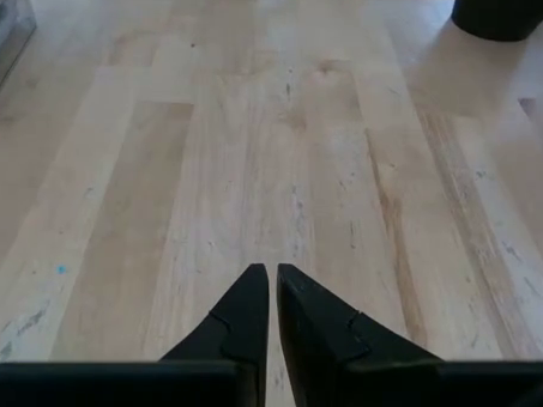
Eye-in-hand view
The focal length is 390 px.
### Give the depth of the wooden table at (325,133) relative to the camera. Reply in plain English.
The camera is 31.3 centimeters from the wooden table at (325,133).

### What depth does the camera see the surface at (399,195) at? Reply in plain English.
It's about 27.8 centimeters away.

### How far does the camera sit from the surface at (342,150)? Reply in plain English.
It's roughly 30.2 centimeters from the lens.

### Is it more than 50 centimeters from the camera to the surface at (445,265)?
no

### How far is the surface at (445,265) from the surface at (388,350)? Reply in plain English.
approx 20.3 centimeters

